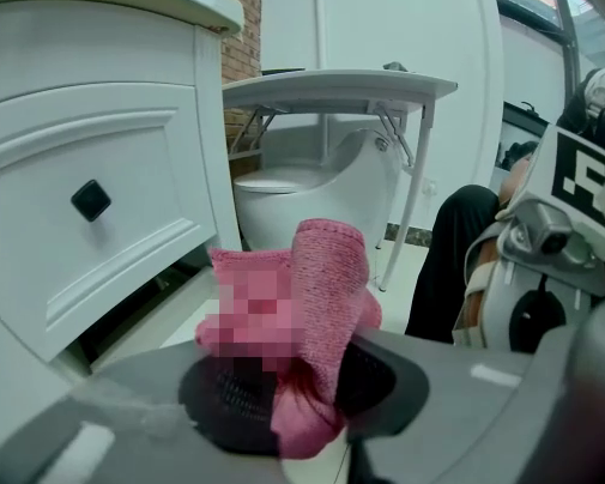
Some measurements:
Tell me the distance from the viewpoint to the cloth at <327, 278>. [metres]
roughly 0.078 metres
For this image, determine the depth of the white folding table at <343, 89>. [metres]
roughly 0.408 metres
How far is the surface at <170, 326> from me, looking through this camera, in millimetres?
roughly 248 millimetres
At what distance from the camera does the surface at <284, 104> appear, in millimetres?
roughly 684 millimetres
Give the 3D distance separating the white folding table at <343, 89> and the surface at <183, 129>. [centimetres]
roughly 45.9 centimetres
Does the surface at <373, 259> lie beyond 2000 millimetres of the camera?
nope
